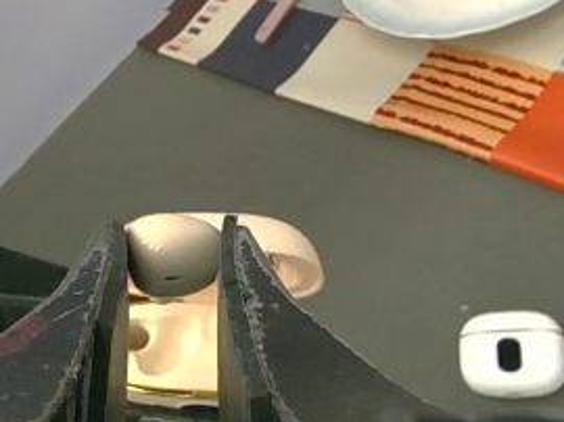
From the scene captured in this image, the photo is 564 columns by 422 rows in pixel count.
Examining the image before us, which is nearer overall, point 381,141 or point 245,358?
point 245,358

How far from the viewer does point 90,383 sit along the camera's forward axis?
3.33 inches

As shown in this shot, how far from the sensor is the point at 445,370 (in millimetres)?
475

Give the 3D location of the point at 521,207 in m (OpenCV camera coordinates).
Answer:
(0.144, -0.003, 0.515)

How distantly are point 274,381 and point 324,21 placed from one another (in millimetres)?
614

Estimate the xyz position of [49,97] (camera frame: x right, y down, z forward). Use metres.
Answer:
(-0.219, -0.107, 0.747)

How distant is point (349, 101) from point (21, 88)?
312mm

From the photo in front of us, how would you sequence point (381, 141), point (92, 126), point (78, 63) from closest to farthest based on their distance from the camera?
point (381, 141) → point (92, 126) → point (78, 63)

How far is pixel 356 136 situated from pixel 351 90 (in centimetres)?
4.2

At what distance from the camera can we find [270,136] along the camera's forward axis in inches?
24.44

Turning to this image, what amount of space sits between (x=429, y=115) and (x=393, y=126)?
0.082ft

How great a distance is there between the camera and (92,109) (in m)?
0.719

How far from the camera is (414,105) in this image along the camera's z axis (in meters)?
0.581

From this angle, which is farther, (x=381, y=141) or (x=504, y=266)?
(x=381, y=141)

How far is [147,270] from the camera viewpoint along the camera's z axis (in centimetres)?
13.6

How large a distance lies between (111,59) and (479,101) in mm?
375

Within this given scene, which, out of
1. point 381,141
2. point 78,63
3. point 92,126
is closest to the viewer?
point 381,141

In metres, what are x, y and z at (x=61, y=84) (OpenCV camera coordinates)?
(-0.208, -0.119, 0.751)

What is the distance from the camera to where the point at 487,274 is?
49.8 centimetres

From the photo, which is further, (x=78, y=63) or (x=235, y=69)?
(x=78, y=63)

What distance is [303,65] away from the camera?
650 mm

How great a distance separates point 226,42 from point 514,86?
10.01 inches

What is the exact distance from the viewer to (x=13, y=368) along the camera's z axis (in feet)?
0.274
